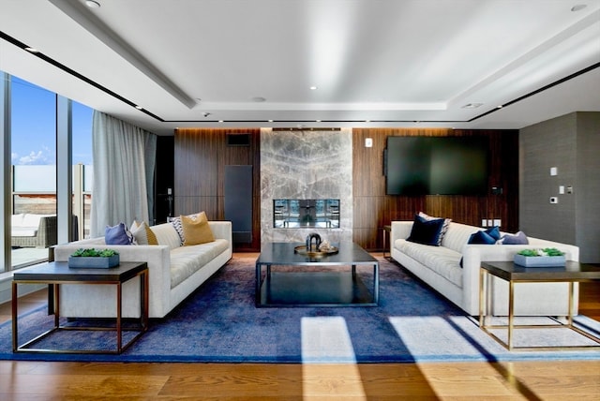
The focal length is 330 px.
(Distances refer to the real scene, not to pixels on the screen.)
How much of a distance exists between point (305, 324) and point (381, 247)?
12.5 ft

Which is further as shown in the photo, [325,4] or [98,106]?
[98,106]

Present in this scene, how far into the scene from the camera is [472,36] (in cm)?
285

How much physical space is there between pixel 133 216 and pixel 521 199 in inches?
280

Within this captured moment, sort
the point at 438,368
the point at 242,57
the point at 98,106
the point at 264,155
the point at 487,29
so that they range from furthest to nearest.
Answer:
the point at 264,155, the point at 98,106, the point at 242,57, the point at 487,29, the point at 438,368

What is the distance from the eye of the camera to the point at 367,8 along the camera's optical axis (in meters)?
2.43

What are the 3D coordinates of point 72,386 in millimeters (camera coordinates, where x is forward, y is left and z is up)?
(1871, 1295, -1060)

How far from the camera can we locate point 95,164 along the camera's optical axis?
489cm

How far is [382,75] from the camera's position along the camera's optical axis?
3758mm

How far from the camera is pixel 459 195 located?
6258mm

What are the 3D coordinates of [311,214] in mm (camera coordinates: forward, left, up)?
(6230, -222, -258)

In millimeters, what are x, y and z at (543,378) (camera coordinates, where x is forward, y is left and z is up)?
(1953, -1446, -1062)

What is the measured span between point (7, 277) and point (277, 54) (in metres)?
3.60

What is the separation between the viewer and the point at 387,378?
1.97 m

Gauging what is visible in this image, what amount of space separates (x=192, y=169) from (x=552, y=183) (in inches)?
244

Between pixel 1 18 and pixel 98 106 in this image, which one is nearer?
pixel 1 18

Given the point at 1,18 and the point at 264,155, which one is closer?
the point at 1,18

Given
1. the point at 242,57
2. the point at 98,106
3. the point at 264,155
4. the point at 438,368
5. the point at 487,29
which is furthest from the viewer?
the point at 264,155

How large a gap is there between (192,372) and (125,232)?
1541 mm

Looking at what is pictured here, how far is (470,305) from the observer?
2.85 m

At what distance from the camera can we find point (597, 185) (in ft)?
15.9

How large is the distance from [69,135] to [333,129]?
163 inches

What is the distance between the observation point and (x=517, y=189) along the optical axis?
623cm
